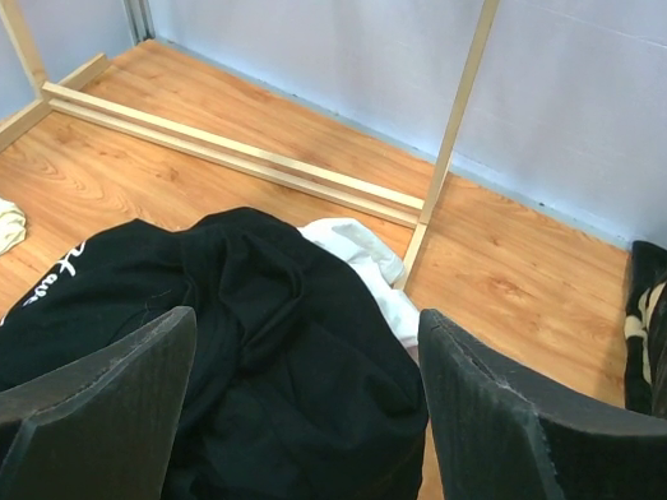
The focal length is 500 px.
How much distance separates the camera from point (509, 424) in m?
0.077

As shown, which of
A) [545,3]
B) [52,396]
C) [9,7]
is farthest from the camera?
[9,7]

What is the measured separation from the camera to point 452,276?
1.988ft

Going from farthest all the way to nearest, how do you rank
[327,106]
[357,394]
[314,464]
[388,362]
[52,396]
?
1. [327,106]
2. [388,362]
3. [357,394]
4. [314,464]
5. [52,396]

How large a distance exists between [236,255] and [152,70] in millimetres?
638

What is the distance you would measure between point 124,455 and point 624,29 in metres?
0.624

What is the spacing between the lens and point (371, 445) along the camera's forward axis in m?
0.282

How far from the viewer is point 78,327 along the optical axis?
29.1 centimetres

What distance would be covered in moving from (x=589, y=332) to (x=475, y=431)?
547 mm

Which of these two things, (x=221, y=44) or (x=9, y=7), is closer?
(x=9, y=7)

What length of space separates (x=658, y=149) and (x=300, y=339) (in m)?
0.511

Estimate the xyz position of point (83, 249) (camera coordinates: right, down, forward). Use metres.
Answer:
(-0.175, 0.000, 0.344)

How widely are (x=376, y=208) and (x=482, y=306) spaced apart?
0.180 meters

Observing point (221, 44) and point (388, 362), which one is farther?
point (221, 44)

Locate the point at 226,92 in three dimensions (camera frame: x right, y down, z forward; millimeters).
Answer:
(-175, -257, 811)

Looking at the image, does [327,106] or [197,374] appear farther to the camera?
[327,106]

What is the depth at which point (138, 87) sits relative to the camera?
80.1cm

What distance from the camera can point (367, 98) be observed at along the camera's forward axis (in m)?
0.767

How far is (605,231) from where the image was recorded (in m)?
0.677

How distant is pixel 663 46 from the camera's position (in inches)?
20.56

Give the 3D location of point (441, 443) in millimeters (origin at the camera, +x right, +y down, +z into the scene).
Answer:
(26, 47, 120)

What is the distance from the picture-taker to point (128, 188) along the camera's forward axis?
0.658m
